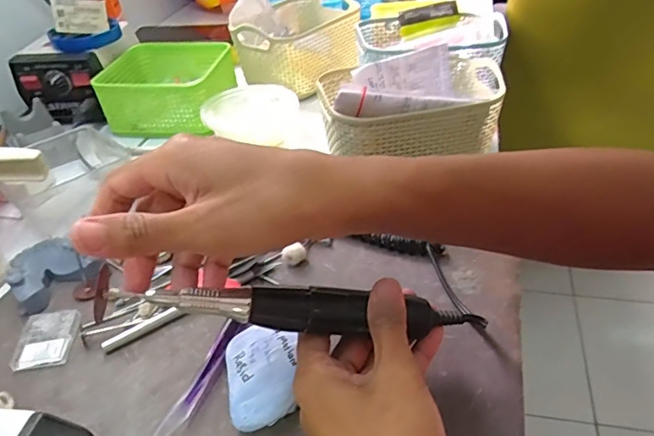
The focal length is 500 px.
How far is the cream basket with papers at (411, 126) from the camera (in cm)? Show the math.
Edges: (318, 102), (505, 92)
Actual size ~ 18.6 cm
Size in pixels = sqrt((505 - 318)**2 + (102 - 92)**2) = 187 px
Distance from the camera = focal length * actual size / size in pixels = 500 * 18.6 / 187 = 49.7 cm
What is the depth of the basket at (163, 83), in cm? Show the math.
Edges: (92, 87), (237, 83)
Actual size ~ 17.7 cm
Size in pixels = sqrt((237 - 92)**2 + (87 - 83)**2) = 145 px
Distance from the camera = focal length * actual size / size in pixels = 500 * 17.7 / 145 = 61.0 cm
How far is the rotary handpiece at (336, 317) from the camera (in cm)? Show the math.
Edges: (144, 296), (487, 324)
Actual size ~ 19.7 cm
Size in pixels = sqrt((487 - 144)**2 + (324 - 296)**2) = 344 px
Distance from the camera = focal length * actual size / size in pixels = 500 * 19.7 / 344 = 28.6 cm
